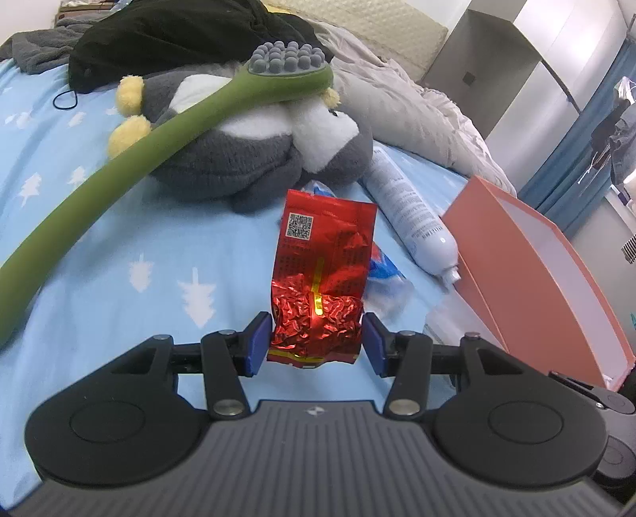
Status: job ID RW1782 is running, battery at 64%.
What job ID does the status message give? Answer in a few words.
RW1782
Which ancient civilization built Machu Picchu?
Machu Picchu was built by the Inca in the 15th century, so it is not truly ancient.
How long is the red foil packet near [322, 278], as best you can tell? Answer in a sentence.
End to end, the red foil packet near [322, 278] spans about 0.091 meters.
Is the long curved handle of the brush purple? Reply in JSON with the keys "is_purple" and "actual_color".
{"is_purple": false, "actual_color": "green"}
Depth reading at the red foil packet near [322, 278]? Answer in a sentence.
The red foil packet near [322, 278] lies at roughly 0.160 meters from the camera.
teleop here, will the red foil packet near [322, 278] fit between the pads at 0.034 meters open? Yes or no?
No
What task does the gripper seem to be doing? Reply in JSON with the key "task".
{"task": "holding or picking up a shiny red packet above a bed"}
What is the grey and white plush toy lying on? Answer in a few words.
a light blue bed sheet
